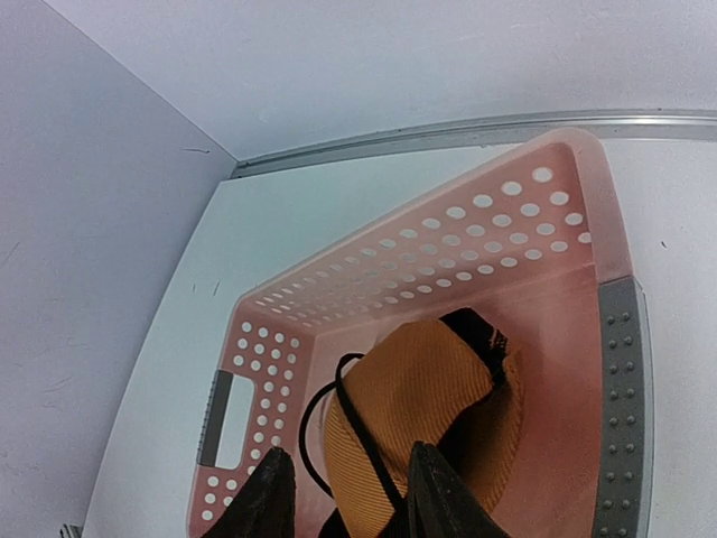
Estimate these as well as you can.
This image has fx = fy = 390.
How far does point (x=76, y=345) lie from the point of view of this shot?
Maybe 48.2 centimeters.
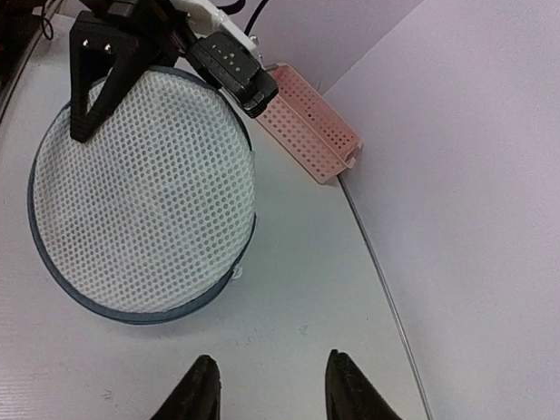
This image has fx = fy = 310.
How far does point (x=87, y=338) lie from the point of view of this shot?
Maybe 24.9 centimeters.
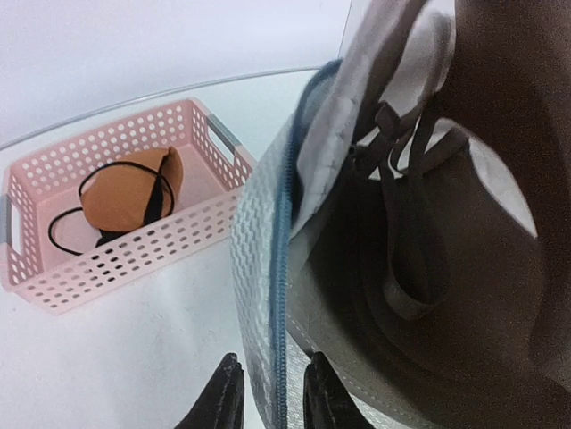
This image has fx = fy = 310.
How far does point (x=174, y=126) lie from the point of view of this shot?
Maybe 42.7 centimeters.
